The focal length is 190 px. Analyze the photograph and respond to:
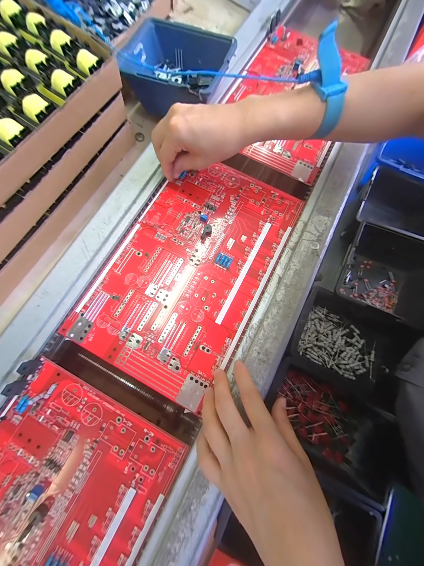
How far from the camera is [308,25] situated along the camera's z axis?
549 millimetres

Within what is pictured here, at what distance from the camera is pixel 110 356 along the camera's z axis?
0.23m

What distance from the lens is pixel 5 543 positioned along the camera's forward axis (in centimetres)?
18.4

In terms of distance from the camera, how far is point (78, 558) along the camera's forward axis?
7.20 inches

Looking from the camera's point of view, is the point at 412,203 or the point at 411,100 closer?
the point at 411,100

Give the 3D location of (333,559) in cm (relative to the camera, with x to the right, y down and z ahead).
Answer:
(7.9, 17.9, 12.6)

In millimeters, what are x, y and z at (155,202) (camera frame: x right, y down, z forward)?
(-82, -116, 282)

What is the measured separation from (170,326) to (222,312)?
0.223ft

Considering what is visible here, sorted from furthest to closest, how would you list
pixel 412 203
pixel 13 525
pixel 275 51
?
1. pixel 275 51
2. pixel 412 203
3. pixel 13 525

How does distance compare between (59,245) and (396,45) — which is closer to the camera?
(59,245)

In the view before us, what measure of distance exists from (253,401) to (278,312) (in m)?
0.10

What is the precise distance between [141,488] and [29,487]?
11.2 cm

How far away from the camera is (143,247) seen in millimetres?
266

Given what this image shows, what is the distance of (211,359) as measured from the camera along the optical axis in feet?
0.77

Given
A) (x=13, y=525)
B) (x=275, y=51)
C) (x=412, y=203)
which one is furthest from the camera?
(x=275, y=51)

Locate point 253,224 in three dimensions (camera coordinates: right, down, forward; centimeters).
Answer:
(5.9, -8.3, 27.8)

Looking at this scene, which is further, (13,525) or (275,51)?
(275,51)

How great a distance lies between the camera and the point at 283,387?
257 mm

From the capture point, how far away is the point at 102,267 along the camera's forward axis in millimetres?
257

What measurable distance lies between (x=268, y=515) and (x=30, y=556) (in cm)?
23.2

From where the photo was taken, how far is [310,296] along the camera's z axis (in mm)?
248

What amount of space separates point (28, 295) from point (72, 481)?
0.692 feet

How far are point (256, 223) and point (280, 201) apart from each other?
0.176ft
